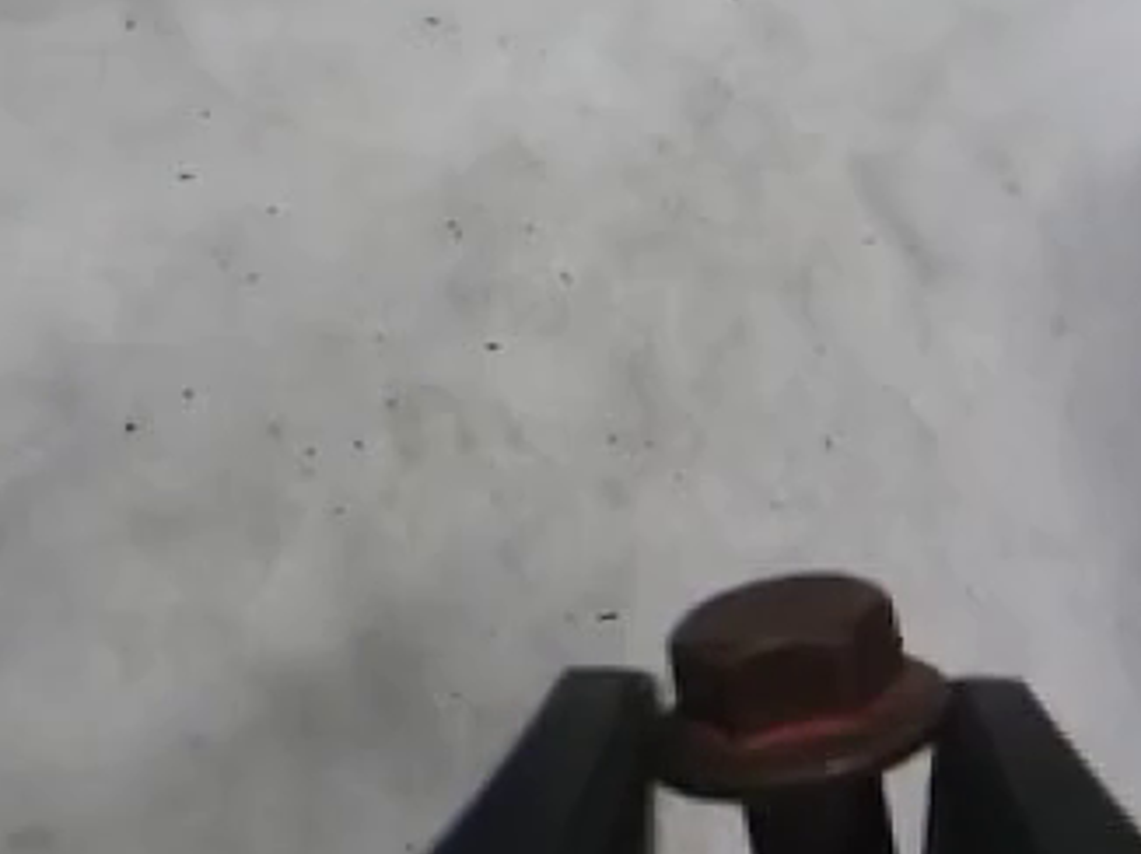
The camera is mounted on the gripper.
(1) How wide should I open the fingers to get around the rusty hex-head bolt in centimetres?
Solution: 1.6 centimeters
